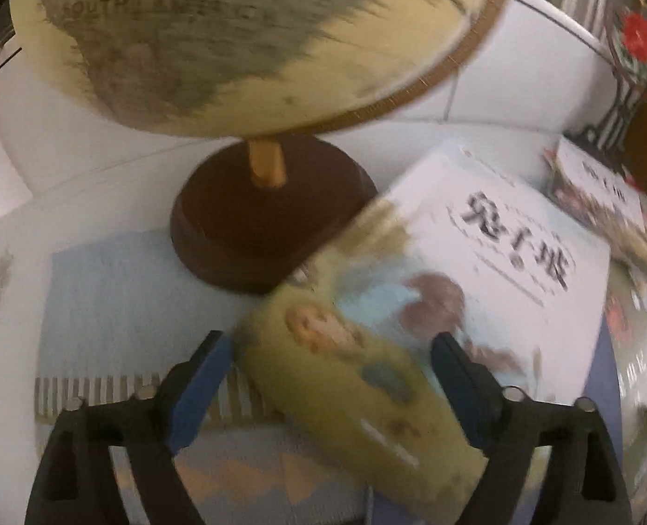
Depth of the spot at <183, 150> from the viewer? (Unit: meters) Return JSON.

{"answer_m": 0.227}

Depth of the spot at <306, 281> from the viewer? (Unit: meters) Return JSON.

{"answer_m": 0.138}

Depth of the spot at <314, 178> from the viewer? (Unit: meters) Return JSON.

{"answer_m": 0.179}

